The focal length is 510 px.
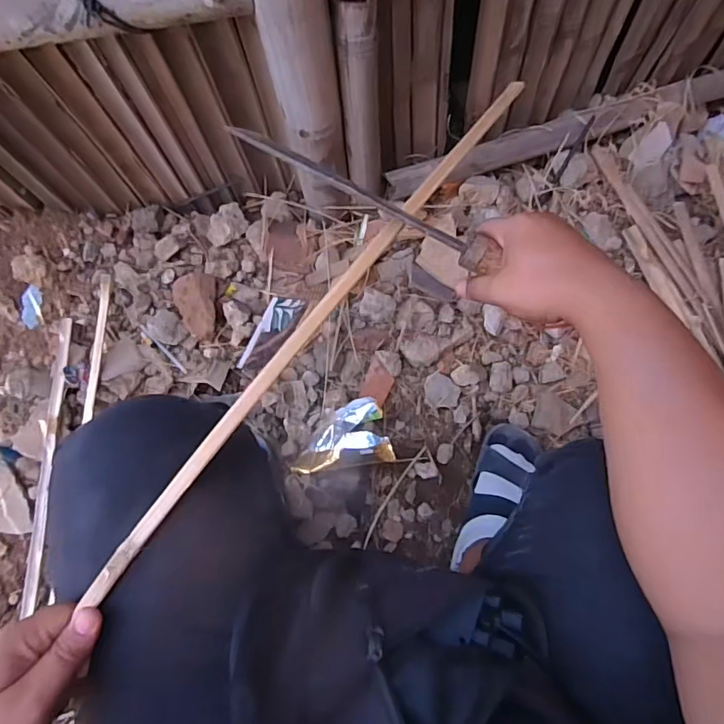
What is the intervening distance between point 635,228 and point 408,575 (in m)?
0.672

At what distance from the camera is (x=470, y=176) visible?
786mm

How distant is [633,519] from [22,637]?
0.394 metres

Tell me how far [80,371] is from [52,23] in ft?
1.444

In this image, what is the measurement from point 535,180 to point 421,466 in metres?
0.486

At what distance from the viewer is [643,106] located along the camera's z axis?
780mm

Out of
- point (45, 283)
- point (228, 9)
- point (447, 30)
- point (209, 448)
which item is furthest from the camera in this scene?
point (45, 283)

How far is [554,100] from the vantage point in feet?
2.560

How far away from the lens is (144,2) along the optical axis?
0.466 metres

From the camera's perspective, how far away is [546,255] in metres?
0.357

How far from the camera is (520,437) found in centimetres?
75.5

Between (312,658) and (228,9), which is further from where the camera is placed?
(228,9)

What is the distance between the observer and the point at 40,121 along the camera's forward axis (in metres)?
0.636

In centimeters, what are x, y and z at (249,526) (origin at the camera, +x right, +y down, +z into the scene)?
(-8.9, 13.0, 40.2)

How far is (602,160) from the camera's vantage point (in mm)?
819

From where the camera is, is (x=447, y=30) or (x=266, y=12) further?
(x=447, y=30)

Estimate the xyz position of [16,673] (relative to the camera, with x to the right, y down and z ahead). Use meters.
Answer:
(-0.210, 0.189, 0.308)

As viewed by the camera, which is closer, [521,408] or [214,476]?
[214,476]

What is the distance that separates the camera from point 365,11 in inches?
20.46

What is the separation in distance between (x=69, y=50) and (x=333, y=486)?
62.5 centimetres

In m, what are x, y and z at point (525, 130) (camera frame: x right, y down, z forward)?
(0.250, -0.354, 0.775)

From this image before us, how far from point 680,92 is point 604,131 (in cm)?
13.0

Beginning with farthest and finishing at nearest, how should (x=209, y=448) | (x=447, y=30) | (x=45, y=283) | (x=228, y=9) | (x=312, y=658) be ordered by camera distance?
(x=45, y=283), (x=447, y=30), (x=228, y=9), (x=209, y=448), (x=312, y=658)
